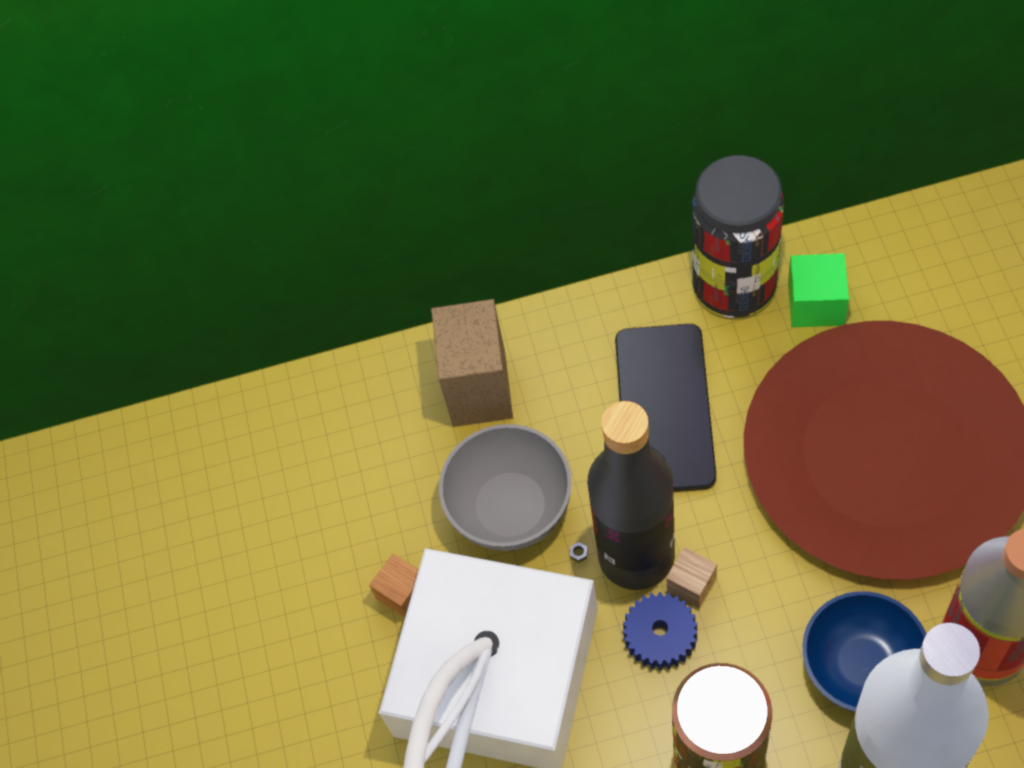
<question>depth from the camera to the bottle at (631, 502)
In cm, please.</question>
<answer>107</answer>
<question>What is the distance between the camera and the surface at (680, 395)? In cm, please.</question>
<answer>127</answer>
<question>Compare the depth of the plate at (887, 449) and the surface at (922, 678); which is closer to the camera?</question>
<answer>surface at (922, 678)</answer>
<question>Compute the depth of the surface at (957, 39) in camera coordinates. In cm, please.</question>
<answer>163</answer>
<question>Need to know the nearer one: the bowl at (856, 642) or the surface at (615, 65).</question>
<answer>bowl at (856, 642)</answer>
